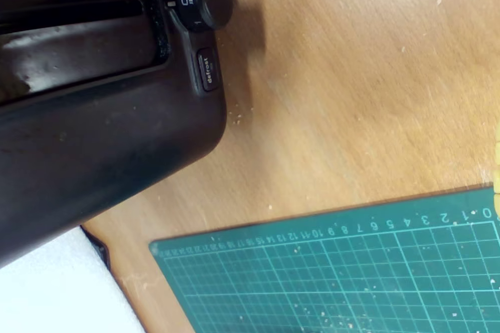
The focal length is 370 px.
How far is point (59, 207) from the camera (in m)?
0.200
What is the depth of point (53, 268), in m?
0.523
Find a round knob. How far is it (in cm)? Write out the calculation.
Location: (216, 7)
Opposite edges: (176, 8), (232, 8)
Size in the image = 232 − 176 = 56 px
Physical size ≈ 3.6 cm
Depth = focal length × physical size / size in the image = 370 × 3.6 / 56 = 23.8 cm
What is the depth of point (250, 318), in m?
0.455
